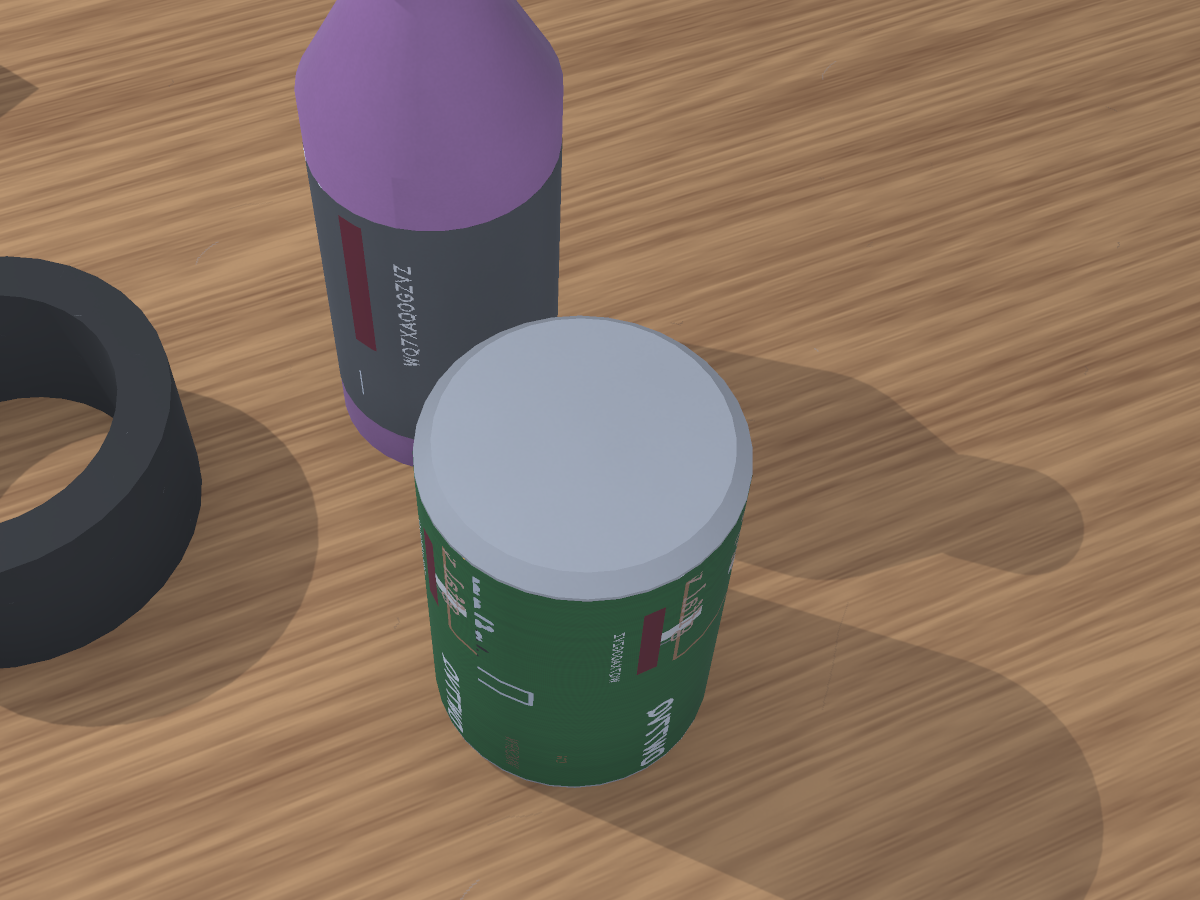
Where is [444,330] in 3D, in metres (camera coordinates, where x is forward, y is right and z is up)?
(0.410, -0.040, 0.031)

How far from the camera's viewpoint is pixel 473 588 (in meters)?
0.336

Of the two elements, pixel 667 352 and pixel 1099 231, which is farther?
pixel 1099 231

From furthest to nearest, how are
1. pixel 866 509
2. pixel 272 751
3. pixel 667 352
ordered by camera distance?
pixel 866 509 → pixel 272 751 → pixel 667 352

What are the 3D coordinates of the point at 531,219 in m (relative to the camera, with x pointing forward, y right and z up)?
(0.392, -0.017, 0.057)

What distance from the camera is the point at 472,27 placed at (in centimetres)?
35.2

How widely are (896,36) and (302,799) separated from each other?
348mm

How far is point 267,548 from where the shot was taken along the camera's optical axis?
44.9 centimetres

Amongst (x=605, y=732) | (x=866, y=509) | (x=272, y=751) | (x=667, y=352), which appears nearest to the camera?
(x=667, y=352)

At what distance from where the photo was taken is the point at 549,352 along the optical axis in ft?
1.160

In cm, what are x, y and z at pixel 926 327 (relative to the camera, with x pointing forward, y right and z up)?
(50.3, 10.4, 3.9)

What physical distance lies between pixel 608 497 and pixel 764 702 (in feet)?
0.393

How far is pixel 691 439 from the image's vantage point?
0.342m

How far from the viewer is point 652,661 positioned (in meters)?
0.357

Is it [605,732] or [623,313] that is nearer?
[605,732]

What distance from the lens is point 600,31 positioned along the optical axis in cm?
57.3

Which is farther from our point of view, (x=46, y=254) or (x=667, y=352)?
(x=46, y=254)

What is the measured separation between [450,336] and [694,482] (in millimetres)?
103

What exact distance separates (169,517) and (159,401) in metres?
0.033

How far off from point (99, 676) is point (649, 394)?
0.590ft

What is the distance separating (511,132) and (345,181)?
0.135ft

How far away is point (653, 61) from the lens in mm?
566

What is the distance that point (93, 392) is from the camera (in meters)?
0.465
